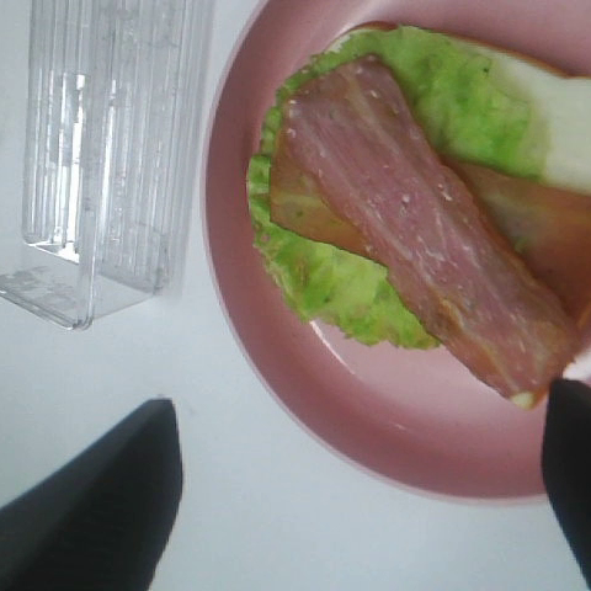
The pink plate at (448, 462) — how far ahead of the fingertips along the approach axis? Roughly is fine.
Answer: Around 9cm
